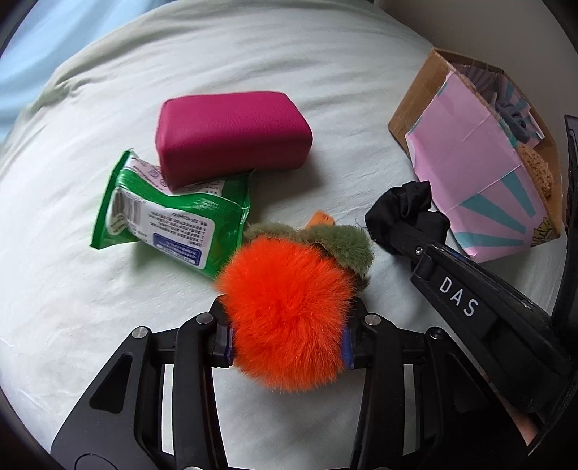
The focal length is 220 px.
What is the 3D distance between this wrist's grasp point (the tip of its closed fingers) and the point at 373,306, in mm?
62

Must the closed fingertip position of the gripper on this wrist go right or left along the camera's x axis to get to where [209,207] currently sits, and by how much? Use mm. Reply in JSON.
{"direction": "left", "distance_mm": 42}

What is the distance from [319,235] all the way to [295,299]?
0.096ft

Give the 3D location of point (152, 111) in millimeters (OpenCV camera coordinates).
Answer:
(-134, -109, 168)

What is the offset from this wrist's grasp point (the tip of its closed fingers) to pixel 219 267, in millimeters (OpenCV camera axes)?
(-40, -10, -10)

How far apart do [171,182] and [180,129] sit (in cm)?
3.1

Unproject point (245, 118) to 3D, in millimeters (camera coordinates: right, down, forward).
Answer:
(-25, -60, 115)

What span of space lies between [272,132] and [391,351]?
0.392 ft

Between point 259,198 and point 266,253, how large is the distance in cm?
7.6

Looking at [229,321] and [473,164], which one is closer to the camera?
[229,321]

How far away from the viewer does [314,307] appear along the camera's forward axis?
74 mm

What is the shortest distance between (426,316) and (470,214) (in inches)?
3.93

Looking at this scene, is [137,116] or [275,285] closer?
[275,285]

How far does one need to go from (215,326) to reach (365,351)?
0.178ft

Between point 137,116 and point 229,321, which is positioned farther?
point 137,116

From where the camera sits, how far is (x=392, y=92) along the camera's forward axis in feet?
0.708

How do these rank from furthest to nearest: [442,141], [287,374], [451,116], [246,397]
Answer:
[442,141] > [451,116] > [246,397] > [287,374]

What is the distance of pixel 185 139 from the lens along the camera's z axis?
0.102 metres

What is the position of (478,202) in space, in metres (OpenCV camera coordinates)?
(0.163, -0.018, 0.140)

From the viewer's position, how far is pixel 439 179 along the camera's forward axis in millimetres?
169

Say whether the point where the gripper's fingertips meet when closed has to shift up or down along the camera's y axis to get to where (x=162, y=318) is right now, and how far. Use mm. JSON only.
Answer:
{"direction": "down", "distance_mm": 26}

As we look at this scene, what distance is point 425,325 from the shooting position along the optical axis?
0.442 feet

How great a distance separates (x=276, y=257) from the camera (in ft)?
0.266

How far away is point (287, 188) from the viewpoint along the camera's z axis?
6.17 inches

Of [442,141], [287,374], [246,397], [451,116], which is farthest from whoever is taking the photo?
[442,141]

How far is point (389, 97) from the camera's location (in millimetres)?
211

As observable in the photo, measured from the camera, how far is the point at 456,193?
158mm
